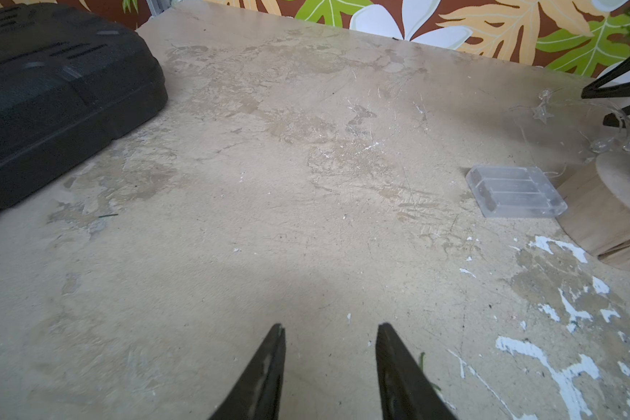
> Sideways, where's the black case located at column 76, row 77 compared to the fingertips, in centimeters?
left by 19.5
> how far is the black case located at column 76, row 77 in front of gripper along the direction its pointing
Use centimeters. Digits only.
14.3
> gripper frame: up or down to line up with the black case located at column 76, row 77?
up
